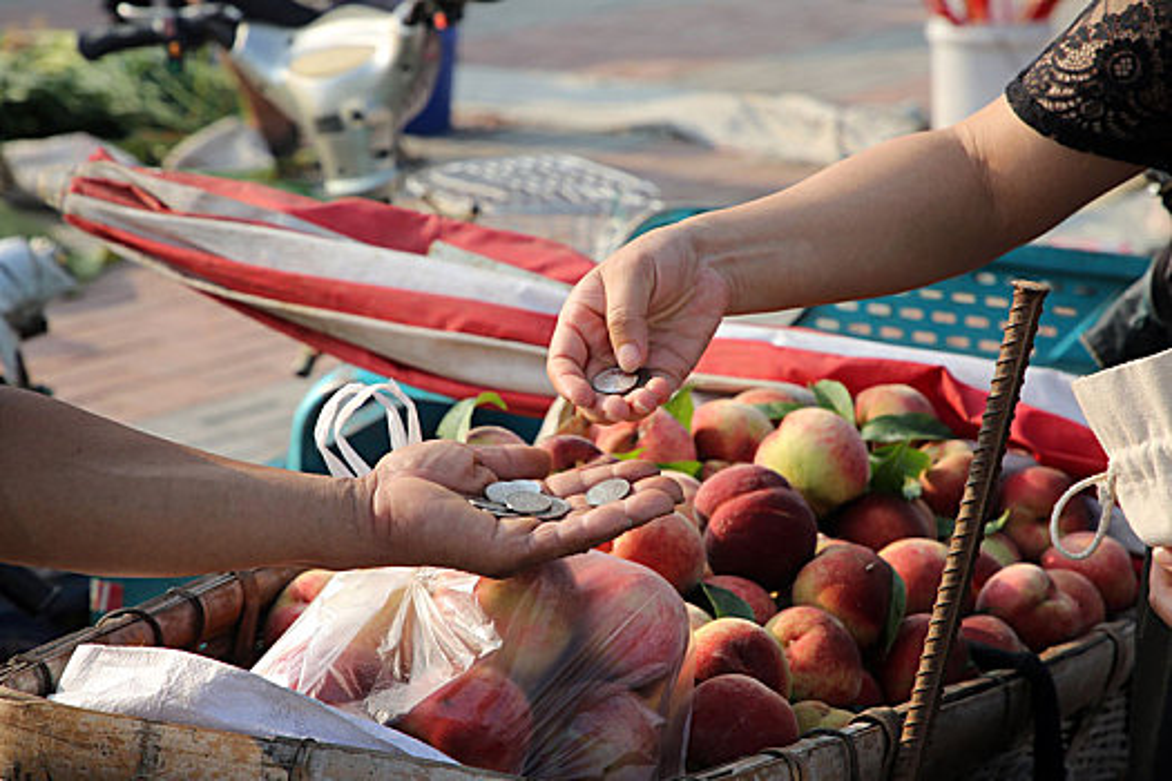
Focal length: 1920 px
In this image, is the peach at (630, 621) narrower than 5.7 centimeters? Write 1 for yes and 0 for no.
0
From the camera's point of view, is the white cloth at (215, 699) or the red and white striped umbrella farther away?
The red and white striped umbrella
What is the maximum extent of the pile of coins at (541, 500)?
Approximately 9.7 centimeters
